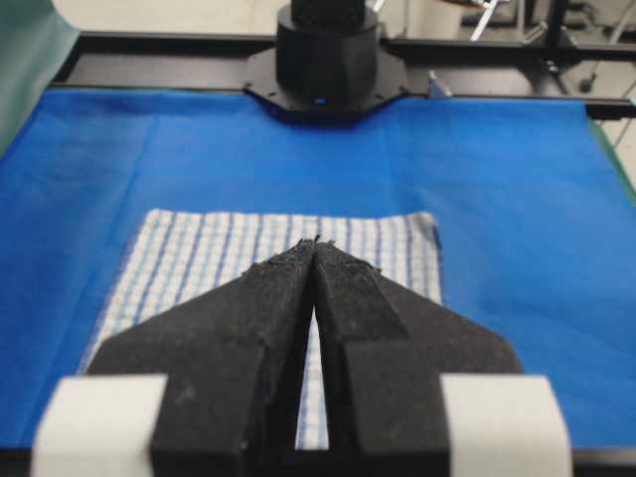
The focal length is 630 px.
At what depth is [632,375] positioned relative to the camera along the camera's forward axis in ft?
0.290

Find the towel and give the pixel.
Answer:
[209,259]
